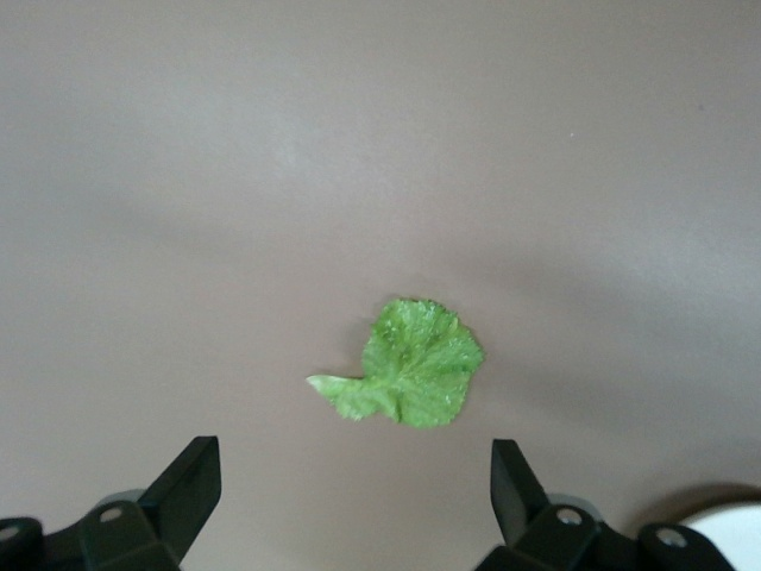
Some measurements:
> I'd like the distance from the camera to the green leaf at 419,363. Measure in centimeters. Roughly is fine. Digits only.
45
